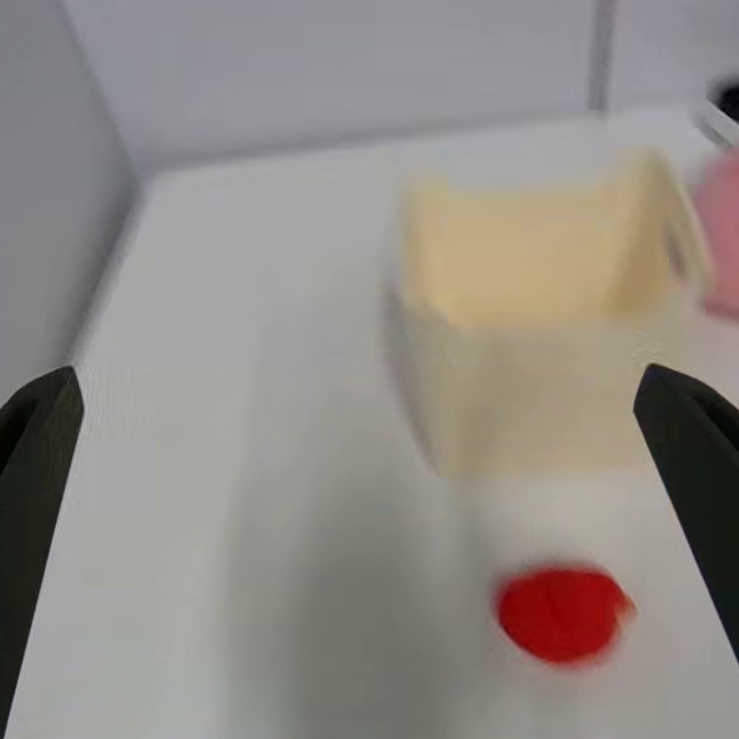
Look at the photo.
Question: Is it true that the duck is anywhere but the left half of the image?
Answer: yes

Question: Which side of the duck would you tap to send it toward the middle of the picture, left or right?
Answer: right

